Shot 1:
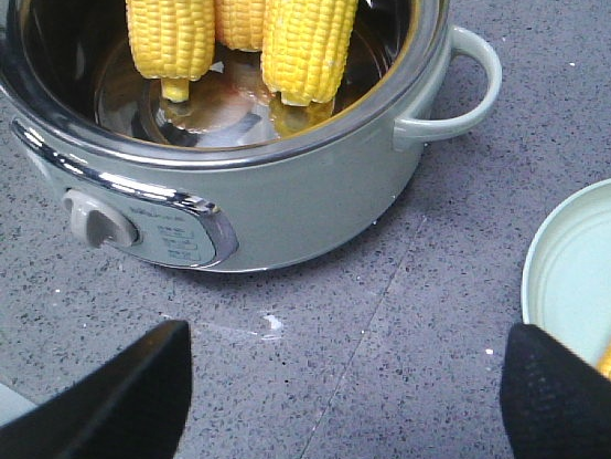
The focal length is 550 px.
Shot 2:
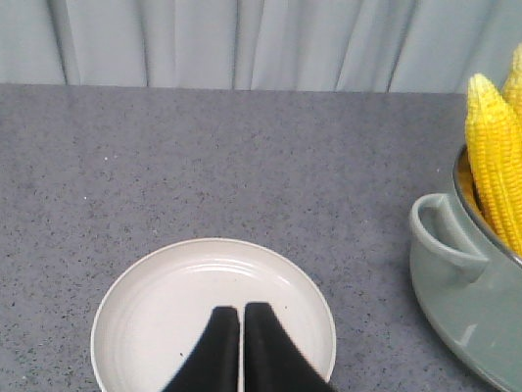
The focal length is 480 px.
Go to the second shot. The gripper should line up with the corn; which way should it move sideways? Right
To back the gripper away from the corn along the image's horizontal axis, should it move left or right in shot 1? Right
